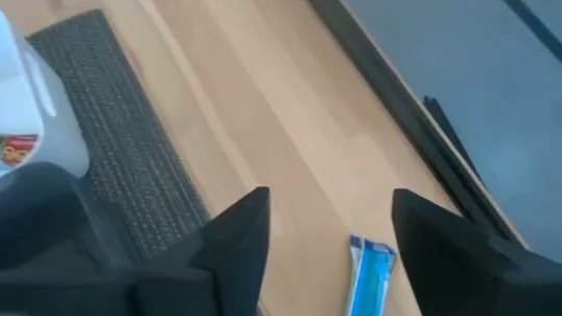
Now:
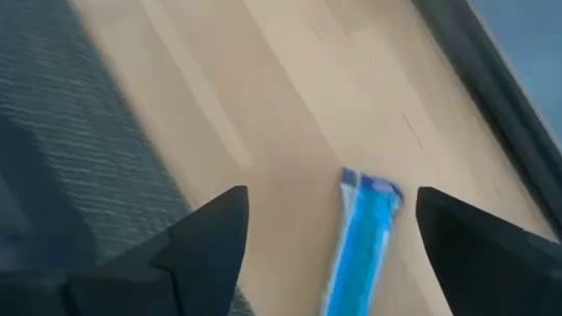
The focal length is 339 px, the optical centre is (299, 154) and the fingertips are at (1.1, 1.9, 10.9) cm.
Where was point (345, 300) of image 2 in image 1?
out of view
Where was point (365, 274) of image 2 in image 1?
out of view
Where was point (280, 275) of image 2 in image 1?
out of view
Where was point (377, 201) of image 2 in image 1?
[377, 259]
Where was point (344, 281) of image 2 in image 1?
out of view
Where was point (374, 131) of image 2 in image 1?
[371, 207]
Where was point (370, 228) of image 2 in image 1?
[373, 281]
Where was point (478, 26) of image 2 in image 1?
[434, 129]
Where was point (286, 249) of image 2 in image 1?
[311, 299]
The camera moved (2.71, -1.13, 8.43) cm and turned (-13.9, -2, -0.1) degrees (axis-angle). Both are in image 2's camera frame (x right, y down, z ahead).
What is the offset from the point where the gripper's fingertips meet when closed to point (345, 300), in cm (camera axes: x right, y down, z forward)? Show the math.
Match in image 1: out of view, so can't triangulate
Depth ≈ 19.7 cm
Right of the camera = (x − centre x) × depth ÷ focal length = (345 − 299) × 19.7 ÷ 339 = 2.7 cm
Down from the camera = (y − centre y) × depth ÷ focal length = (300 − 154) × 19.7 ÷ 339 = 8.5 cm
Offset = (right, down, depth) − fingertips = (2.7, 8.5, 19.7) − (1.1, 1.9, 10.9) = (1.6, 6.6, 8.8) cm
Between the fingers? no
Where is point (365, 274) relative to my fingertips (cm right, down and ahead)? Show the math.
Match in image 1: out of view, so can't triangulate
Depth ≈ 19.7 cm
Right of the camera = (x − centre x) × depth ÷ focal length = (365 − 299) × 19.7 ÷ 339 = 3.8 cm
Down from the camera = (y − centre y) × depth ÷ focal length = (274 − 154) × 19.7 ÷ 339 = 7.0 cm
Offset = (right, down, depth) − fingertips = (3.8, 7.0, 19.7) − (1.1, 1.9, 10.9) = (2.7, 5.1, 8.8) cm
Between the fingers? no
